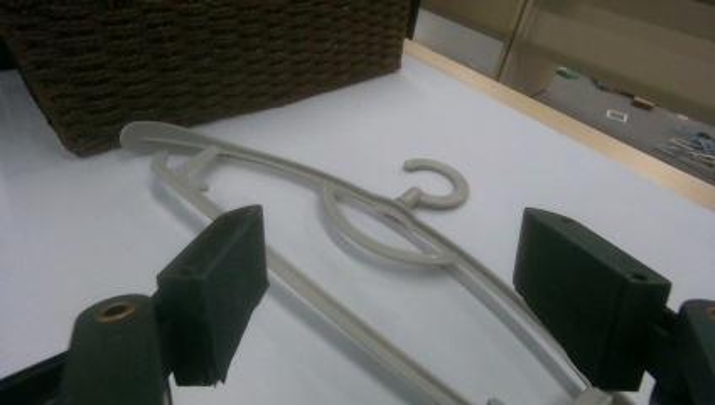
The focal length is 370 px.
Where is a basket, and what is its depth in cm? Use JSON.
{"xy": [188, 63], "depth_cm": 31.0}
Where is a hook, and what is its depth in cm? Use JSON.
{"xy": [415, 198], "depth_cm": 28.6}
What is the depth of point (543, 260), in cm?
8.8
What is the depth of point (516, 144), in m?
0.38
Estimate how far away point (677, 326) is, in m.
0.06
